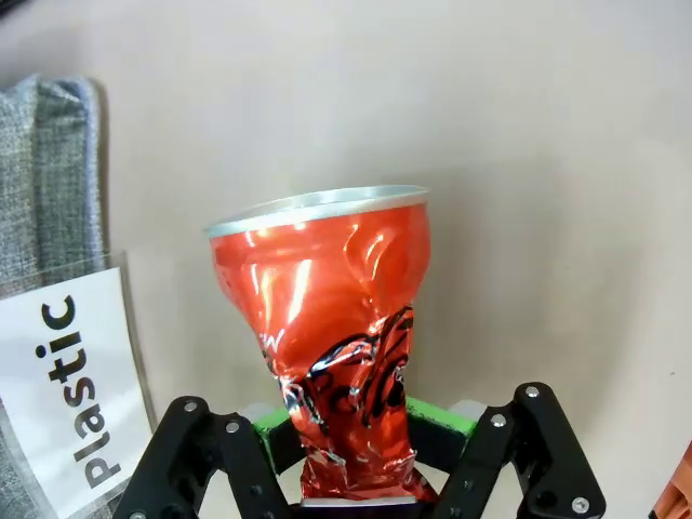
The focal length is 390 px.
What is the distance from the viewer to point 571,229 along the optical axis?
13.4 cm

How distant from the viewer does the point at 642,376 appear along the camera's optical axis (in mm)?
144

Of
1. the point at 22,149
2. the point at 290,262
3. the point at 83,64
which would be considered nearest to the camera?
the point at 290,262

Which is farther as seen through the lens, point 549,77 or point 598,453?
point 598,453

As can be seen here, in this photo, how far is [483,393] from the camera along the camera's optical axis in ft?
0.51

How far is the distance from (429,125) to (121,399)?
18.1 cm

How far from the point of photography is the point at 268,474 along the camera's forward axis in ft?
0.26

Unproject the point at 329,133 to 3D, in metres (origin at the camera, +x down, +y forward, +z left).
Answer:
(-0.049, 0.138, 0.006)

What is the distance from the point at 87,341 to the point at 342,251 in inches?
5.06

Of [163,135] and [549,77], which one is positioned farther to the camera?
[163,135]

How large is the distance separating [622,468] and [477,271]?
0.15m

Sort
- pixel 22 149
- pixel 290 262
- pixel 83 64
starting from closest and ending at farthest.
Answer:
pixel 290 262, pixel 22 149, pixel 83 64

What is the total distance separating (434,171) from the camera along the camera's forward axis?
13.7cm

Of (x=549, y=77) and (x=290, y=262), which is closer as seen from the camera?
(x=290, y=262)

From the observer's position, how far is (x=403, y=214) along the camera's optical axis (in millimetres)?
90

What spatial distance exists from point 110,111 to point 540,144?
180 mm

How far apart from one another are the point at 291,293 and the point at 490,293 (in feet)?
0.29

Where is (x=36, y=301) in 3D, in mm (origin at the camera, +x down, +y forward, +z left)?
(13, 117, 120)

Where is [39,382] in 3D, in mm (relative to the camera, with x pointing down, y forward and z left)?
(46, 118, 123)

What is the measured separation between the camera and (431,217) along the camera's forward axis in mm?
141

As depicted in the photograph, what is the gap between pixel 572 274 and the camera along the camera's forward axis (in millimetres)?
138

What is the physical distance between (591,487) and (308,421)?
0.07 metres

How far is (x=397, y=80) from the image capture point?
0.13m
